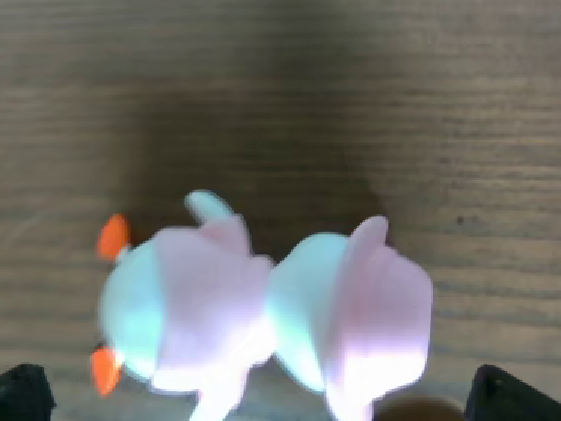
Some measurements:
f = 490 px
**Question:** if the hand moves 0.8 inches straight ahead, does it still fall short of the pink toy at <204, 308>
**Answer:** yes

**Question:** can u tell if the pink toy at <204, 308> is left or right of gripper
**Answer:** left

